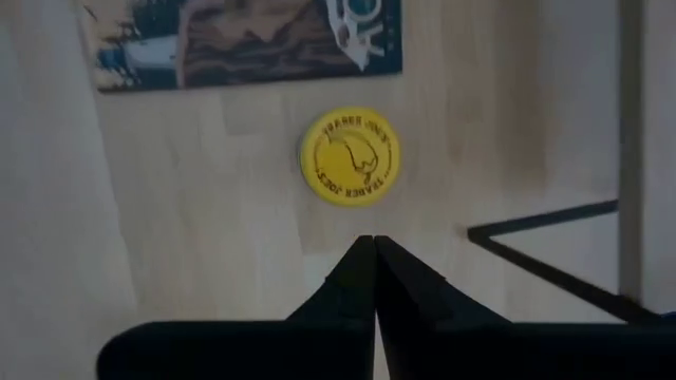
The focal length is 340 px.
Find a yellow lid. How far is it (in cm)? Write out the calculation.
Position in the image: (351, 141)
Opposite edges: (300, 156), (399, 156)
Size in the image = 399 - 300 = 99 px
True size ≈ 7.6 cm
Depth = focal length · true size / size in the image = 340 · 7.6 / 99 = 26.1 cm
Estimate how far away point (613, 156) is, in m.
0.302
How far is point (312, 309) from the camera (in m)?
0.062
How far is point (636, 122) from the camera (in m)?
0.139
